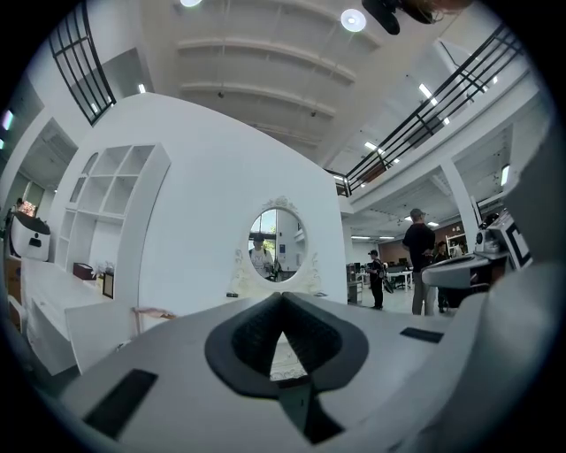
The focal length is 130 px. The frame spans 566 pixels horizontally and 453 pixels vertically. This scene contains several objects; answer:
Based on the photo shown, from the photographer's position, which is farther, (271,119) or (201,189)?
(271,119)

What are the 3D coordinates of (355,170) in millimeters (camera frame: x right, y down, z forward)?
(2347, -1749, 3782)

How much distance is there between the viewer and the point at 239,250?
880mm

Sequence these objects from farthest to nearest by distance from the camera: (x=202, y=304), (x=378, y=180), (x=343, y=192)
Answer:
(x=343, y=192), (x=378, y=180), (x=202, y=304)

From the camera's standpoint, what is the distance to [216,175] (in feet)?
3.365

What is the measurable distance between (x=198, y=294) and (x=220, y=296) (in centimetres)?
15.5

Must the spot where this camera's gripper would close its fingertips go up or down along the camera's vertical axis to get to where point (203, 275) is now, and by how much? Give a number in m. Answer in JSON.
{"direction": "down", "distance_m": 0.292}

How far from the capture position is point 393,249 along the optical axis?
216.46 inches

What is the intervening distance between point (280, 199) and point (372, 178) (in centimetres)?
357.9

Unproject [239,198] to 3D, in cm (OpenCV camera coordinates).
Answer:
(-34.3, -20.9, 102.0)

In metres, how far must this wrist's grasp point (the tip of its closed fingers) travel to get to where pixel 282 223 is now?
0.962

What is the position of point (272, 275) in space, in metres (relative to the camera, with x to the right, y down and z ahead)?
(-0.069, 0.365, 0.922)

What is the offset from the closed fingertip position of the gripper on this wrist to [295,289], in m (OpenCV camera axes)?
(0.088, 0.415, 0.794)

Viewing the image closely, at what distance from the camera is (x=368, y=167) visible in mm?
3468

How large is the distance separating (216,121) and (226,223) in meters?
1.259

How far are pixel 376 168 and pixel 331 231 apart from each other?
3.309 m

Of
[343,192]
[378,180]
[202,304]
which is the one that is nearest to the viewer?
[202,304]

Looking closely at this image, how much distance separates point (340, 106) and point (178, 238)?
5.696m

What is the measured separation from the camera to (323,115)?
12.825 feet

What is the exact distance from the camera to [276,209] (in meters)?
1.080

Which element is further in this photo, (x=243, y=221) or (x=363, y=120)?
(x=363, y=120)

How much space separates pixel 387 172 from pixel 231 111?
5.242 m

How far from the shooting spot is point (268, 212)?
105.6 centimetres

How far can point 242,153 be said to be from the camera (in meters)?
1.162

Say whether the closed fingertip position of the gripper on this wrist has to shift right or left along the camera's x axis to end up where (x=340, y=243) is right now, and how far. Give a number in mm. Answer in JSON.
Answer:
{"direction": "right", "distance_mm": 541}

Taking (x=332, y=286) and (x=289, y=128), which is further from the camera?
(x=289, y=128)

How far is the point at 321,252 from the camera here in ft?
3.538
